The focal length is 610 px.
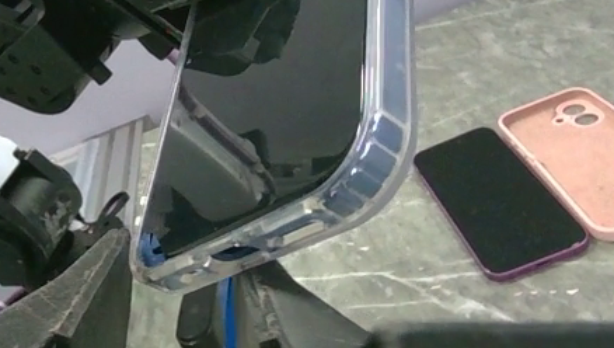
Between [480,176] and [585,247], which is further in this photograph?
[480,176]

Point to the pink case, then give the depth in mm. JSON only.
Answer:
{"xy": [606, 164], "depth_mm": 476}

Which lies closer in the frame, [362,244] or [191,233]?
[191,233]

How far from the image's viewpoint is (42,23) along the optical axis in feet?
0.937

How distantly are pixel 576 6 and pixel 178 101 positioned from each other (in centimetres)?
59.7

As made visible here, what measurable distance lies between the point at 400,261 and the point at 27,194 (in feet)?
0.951

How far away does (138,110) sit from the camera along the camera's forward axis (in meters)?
0.764

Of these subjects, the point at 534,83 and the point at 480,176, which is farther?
the point at 534,83

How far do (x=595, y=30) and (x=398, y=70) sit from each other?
576 millimetres

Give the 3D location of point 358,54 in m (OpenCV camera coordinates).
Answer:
(0.008, -0.021, 0.109)

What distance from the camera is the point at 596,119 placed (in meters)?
0.517

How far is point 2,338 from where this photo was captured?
0.247 feet

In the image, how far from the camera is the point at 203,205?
0.403ft

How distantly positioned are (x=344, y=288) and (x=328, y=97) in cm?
37.0

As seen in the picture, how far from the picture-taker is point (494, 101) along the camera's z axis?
57.7 cm

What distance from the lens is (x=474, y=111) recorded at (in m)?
0.576

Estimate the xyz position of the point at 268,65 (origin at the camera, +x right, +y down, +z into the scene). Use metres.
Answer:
(-0.009, -0.023, 0.130)

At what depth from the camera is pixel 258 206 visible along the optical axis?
0.110 metres

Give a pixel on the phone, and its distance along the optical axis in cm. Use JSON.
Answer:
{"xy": [282, 101], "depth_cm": 12.0}
